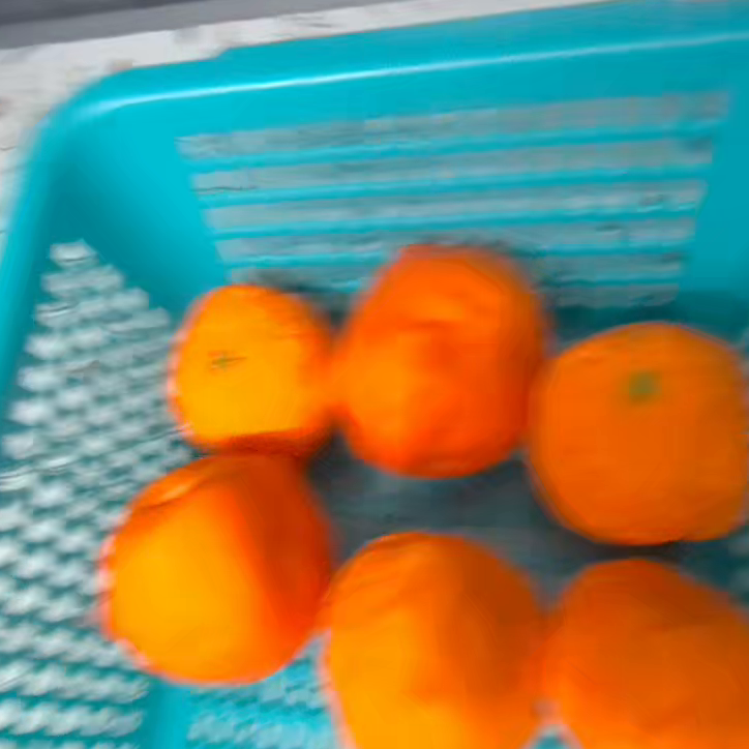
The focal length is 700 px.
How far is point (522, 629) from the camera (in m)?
0.200
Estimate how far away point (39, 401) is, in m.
0.222
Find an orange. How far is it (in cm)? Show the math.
Position in the image: (437, 616)
Endpoints: (323, 660), (537, 665)
Span in the image = sqrt((537 - 323)^2 + (665 - 660)^2) = 214 px
True span: about 6.2 cm
Distance = focal length * true span / span in the image = 700 * 6.2 / 214 = 20.3 cm
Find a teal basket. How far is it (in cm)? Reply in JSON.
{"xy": [726, 167], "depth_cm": 21.9}
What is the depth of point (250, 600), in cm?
20.8
